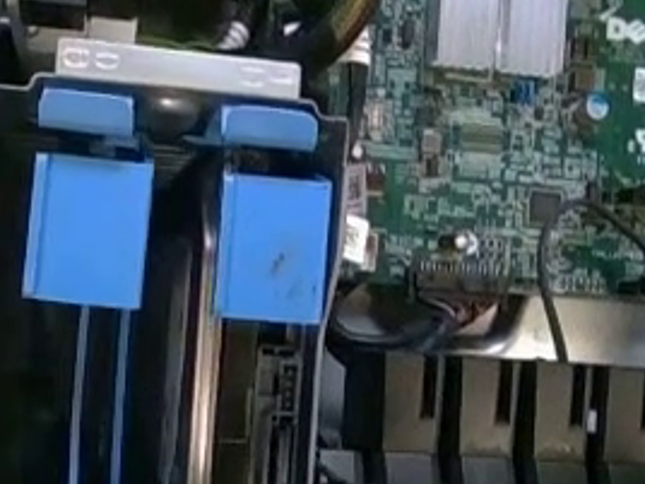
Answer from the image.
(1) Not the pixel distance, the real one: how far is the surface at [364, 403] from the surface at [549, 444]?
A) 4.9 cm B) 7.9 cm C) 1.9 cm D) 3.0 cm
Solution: A)
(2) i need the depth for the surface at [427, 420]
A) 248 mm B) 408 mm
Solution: A)
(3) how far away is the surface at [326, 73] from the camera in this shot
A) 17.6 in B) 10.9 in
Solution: B)
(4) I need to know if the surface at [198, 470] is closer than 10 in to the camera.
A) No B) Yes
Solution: B)
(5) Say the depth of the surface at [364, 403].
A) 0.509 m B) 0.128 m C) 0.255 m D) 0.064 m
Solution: C)
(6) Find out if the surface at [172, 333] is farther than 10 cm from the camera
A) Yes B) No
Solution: A)
